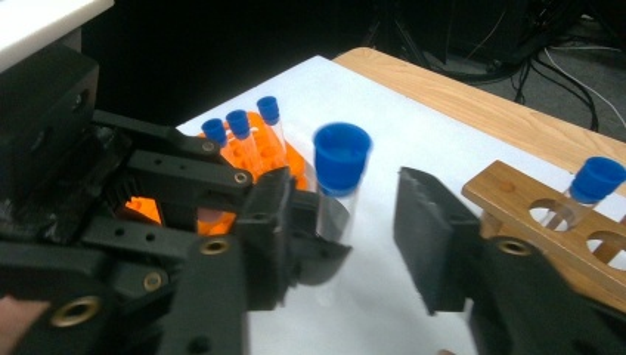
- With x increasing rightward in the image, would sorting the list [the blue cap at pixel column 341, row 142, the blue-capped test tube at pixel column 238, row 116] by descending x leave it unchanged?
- yes
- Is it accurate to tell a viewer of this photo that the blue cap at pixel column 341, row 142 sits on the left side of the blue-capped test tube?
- no
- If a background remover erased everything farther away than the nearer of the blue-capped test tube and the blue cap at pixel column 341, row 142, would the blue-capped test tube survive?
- no
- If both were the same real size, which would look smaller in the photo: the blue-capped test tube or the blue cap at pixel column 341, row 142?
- the blue-capped test tube
